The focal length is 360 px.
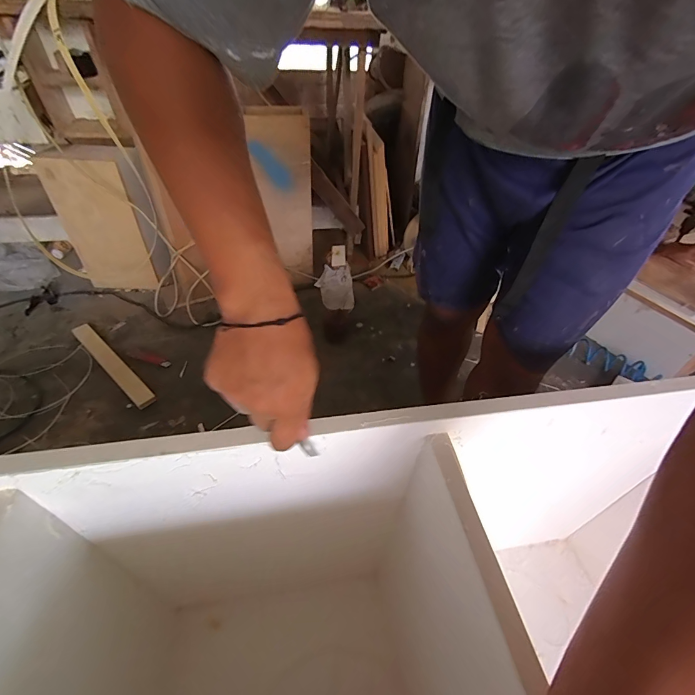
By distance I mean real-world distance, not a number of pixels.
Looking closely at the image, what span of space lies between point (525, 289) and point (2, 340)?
1.633m

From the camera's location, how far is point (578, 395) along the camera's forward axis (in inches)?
14.96

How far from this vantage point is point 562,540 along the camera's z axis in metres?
0.760

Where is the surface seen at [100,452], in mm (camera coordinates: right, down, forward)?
(-213, 91, 310)

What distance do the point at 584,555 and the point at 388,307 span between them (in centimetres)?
97.1

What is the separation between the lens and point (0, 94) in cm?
92.2

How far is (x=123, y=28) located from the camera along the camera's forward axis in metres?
0.221

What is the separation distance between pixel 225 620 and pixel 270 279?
0.711 metres

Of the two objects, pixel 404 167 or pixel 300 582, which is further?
pixel 404 167

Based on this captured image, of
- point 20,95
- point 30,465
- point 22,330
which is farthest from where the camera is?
point 22,330

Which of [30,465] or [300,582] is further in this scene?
[300,582]

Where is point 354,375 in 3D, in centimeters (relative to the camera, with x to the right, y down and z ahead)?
(2.1, 8.8, 113.9)

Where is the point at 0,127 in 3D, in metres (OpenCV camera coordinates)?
(-0.931, -0.590, 0.962)

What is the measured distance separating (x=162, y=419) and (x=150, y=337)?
381 mm

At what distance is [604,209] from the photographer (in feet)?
1.376

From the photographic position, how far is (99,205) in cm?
124.6

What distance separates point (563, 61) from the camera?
19.0cm

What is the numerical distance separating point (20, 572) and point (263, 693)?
0.522 meters

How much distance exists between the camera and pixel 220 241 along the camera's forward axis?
25.8 centimetres

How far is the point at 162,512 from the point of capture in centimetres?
38.6

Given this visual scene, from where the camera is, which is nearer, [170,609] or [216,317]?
[170,609]

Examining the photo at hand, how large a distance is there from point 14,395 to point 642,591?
141.4 cm

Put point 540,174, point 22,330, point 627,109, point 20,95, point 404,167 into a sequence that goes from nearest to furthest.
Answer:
1. point 627,109
2. point 540,174
3. point 20,95
4. point 22,330
5. point 404,167
